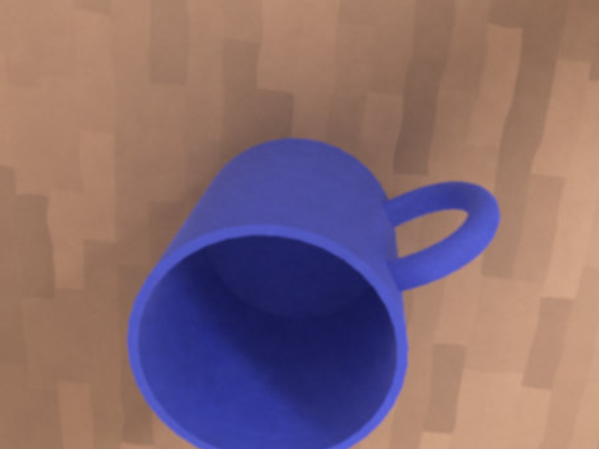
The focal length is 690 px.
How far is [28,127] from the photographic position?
274 millimetres

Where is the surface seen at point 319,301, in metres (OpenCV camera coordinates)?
(0.008, 0.032, 0.286)

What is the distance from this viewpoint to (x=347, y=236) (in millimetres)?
191

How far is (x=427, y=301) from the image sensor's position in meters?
0.286

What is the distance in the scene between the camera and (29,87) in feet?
0.879

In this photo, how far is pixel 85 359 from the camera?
0.311m

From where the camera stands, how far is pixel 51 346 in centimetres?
31.0

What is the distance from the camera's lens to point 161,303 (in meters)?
0.221

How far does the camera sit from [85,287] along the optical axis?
0.298m

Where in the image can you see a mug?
[290,308]

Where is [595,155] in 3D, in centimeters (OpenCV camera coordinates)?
(11.4, -2.7, 25.7)
